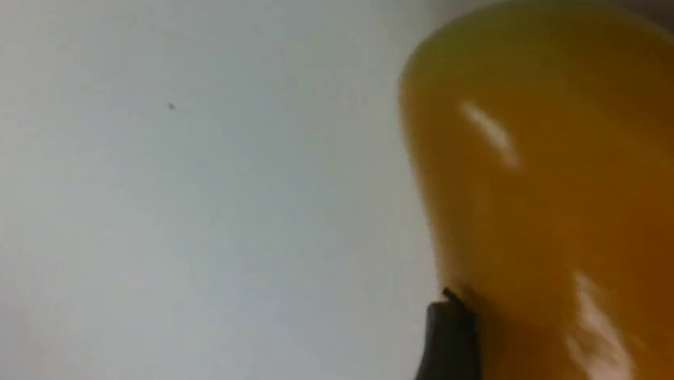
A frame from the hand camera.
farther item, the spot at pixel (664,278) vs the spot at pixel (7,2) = the spot at pixel (7,2)
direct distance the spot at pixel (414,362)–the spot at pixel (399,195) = 4 centimeters
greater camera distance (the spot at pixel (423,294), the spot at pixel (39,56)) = the spot at pixel (423,294)
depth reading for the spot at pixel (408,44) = 14 centimeters
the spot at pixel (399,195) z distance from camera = 16 centimeters
